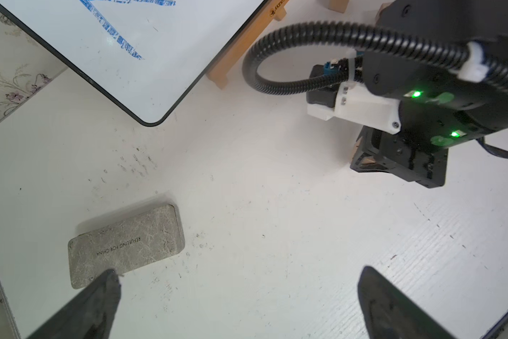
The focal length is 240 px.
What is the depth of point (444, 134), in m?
0.190
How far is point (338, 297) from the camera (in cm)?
31.4
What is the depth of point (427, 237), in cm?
31.7
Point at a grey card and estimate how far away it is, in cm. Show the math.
Pixel: (125, 246)
Edge pixels: (68, 265), (180, 222)
Size in pixels = sqrt((180 - 68)**2 + (265 - 222)**2) = 120 px
Real size ~ 16.8 cm
Depth = focal length * real size / size in pixels = 240 * 16.8 / 120 = 33.6 cm
